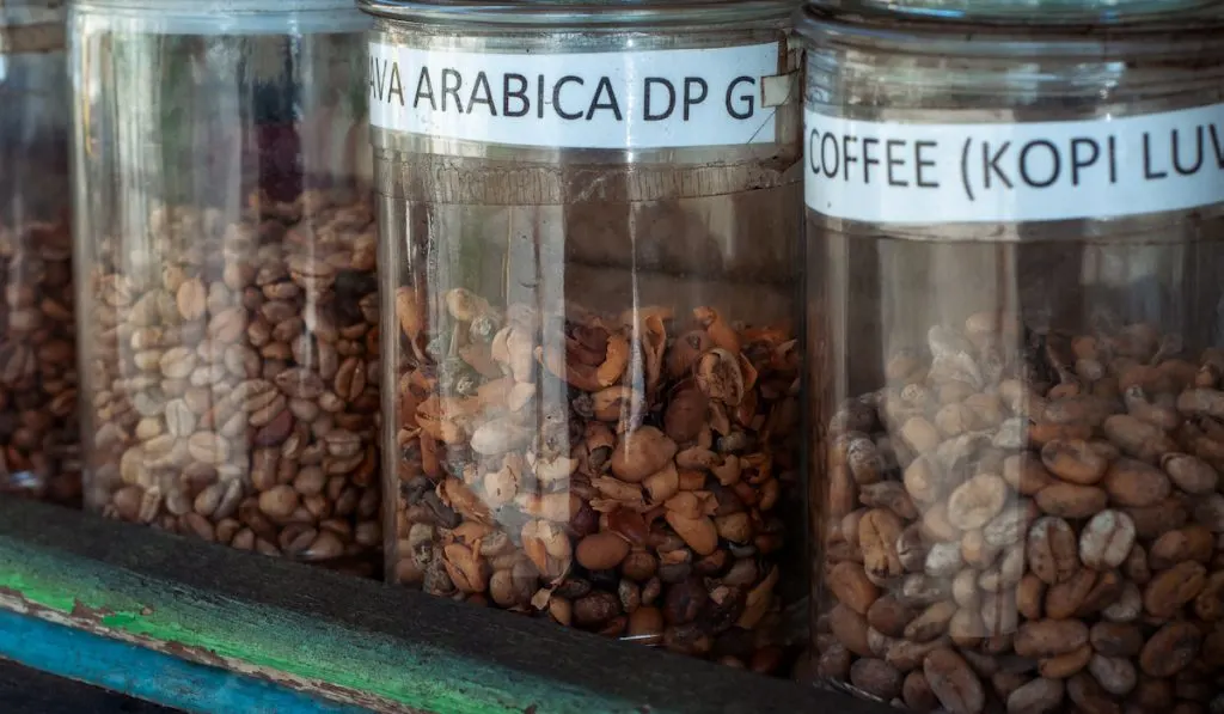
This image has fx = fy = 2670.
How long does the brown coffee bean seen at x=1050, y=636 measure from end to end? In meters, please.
0.012 m

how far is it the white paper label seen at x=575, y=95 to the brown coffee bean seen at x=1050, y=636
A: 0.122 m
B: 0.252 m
A

